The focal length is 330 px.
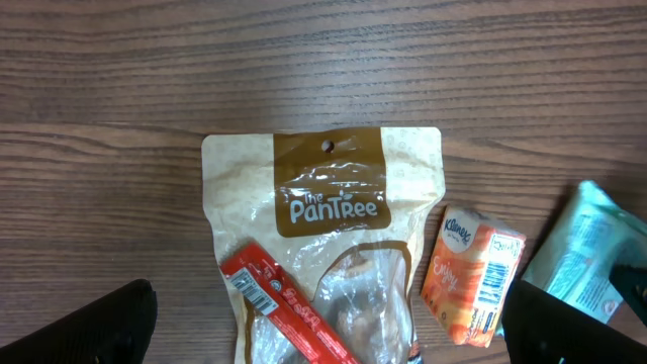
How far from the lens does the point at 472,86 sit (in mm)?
221

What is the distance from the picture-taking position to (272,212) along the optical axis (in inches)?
7.78

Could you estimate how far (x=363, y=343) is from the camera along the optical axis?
215 millimetres

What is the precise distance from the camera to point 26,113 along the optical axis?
0.617 ft

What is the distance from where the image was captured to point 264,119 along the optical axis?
0.207 meters

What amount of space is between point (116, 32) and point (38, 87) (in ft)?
0.179

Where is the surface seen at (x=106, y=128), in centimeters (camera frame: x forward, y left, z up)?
(19.5, 13.1, 3.3)

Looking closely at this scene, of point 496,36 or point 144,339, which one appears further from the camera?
point 496,36

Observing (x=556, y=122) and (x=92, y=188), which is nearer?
(x=92, y=188)

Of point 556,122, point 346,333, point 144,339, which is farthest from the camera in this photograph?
point 556,122

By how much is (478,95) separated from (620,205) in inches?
6.00

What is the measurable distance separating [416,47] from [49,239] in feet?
0.858

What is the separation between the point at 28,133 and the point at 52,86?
0.032 meters

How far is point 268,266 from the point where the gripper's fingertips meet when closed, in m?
0.111

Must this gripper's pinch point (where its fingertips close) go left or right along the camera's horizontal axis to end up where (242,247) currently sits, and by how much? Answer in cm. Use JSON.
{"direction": "left", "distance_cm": 5.0}

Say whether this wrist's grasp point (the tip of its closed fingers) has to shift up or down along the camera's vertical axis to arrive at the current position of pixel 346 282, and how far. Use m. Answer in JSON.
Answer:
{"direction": "down", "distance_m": 0.030}

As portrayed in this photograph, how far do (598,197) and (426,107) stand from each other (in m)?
0.146

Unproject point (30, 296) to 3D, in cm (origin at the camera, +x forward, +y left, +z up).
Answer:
(20.8, 18.9, -7.3)

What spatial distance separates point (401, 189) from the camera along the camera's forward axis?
0.210 metres

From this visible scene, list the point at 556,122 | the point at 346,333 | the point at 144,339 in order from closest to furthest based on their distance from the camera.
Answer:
the point at 144,339
the point at 346,333
the point at 556,122

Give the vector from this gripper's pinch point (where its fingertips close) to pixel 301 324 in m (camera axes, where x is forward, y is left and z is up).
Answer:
(0.110, 0.014, -0.055)

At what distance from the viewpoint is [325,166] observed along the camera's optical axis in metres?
0.203

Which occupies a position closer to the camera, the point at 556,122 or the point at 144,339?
the point at 144,339

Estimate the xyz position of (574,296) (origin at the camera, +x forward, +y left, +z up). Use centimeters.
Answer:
(23.7, -18.2, -8.3)

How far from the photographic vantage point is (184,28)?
0.626 ft

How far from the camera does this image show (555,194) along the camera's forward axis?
0.804 ft

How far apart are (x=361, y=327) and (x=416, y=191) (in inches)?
3.74
